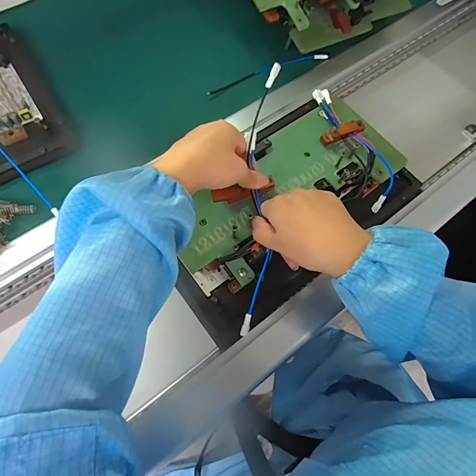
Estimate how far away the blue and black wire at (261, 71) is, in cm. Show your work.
Edge pixels: (207, 94), (329, 56)
Physical size ~ 19.4 cm
Apparent size = sqrt((329 - 207)**2 + (94 - 56)**2) = 128 px
Focal length ~ 330 px
Distance = focal length * physical size / apparent size = 330 * 19.4 / 128 = 50.0 cm
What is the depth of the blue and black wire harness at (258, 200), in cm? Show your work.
Edge pixels: (279, 63), (241, 336)
Physical size ~ 29.5 cm
Apparent size = sqrt((279 - 241)**2 + (336 - 63)**2) = 276 px
Distance = focal length * physical size / apparent size = 330 * 29.5 / 276 = 35.3 cm
